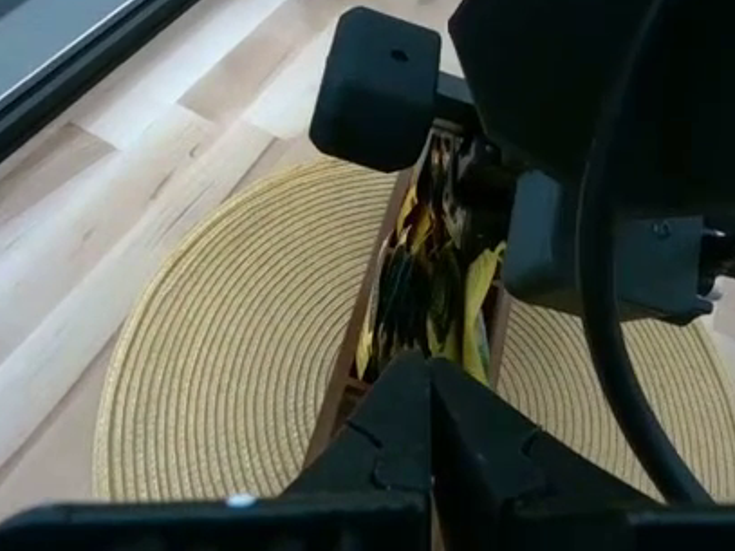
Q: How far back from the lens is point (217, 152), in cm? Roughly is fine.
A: About 40 cm.
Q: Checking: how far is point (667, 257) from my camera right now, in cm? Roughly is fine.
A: About 16 cm.
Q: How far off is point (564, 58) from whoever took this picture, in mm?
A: About 103 mm.
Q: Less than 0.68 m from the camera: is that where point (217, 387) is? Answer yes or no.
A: Yes.
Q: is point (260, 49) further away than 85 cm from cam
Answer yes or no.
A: No.
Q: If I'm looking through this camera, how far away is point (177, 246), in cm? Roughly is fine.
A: About 35 cm.
